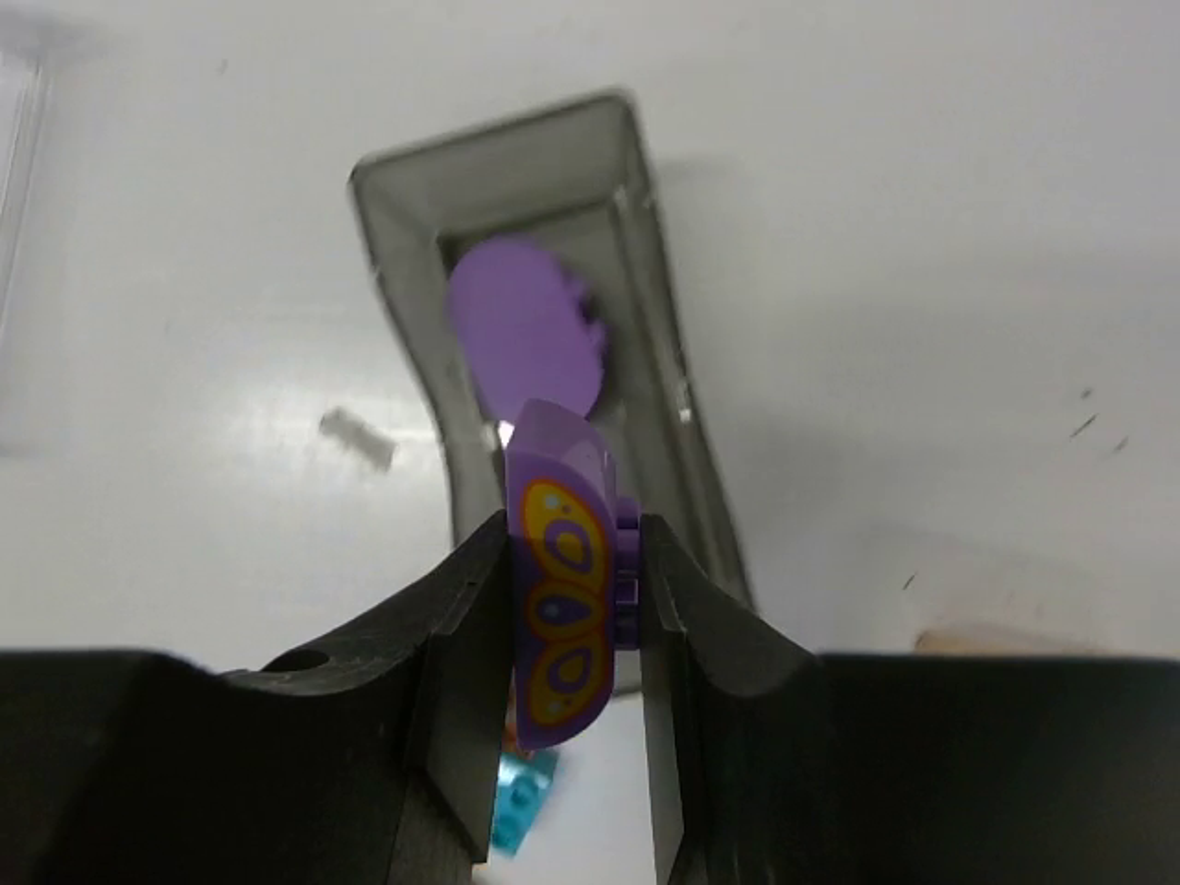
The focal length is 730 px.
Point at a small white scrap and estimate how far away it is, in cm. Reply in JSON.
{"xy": [356, 437], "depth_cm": 26.4}
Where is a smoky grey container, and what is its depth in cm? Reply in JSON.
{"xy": [397, 314], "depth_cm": 26.1}
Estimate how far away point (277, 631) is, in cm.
26.7
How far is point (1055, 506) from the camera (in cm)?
25.2
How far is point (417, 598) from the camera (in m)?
0.098
